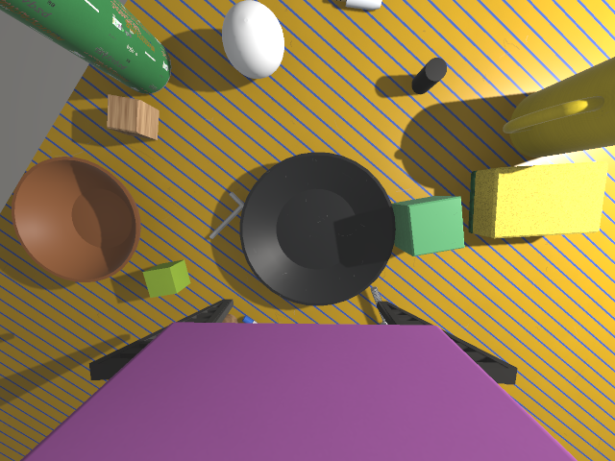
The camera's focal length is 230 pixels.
Depth reading at the cap @ 429,76? I need it in inches. Round it.
Answer: 8
Which is farther away in this picture, the plate @ 317,229 or the ball @ 253,39?
Answer: plate
Would you say the hex key @ 230,217 sits under 7 inches away from the camera? Write 1 for yes and 0 for no.
Answer: 0
What is the direct line distance between the hex key @ 230,217 and the cap @ 429,76? I need it in inches. Round it.
Answer: 9
Let me know the depth of the point at 481,101. I need it in inches. Round it.
Answer: 9
